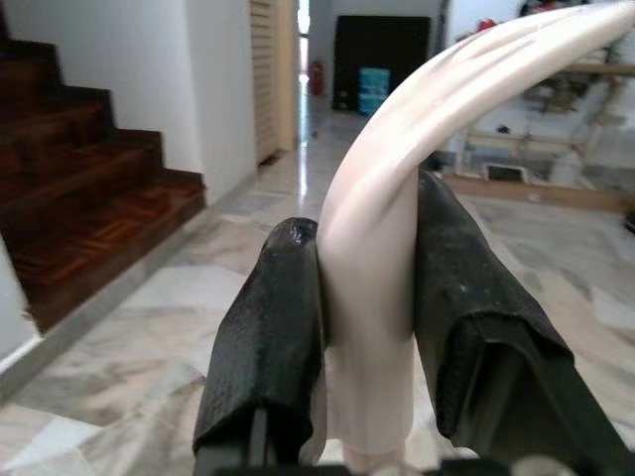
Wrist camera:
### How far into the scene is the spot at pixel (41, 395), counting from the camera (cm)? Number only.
93.2

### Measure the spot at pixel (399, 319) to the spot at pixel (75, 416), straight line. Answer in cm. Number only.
105.8

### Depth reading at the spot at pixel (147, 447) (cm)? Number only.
84.0

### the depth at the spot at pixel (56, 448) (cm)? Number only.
83.4

